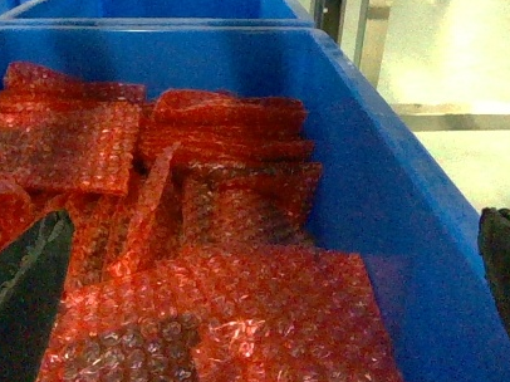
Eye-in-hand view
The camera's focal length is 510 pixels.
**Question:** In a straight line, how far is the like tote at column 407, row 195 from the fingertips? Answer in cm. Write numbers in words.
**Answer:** Fifteen centimetres

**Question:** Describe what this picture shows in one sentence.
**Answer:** A blue plastic bin holds a number of red bubble-wrap pouches, with dark gripper fingers visible at the left and right edges and another blue bin behind it.

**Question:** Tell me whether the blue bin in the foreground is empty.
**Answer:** No, it has red bubble-wrap pouches in it.

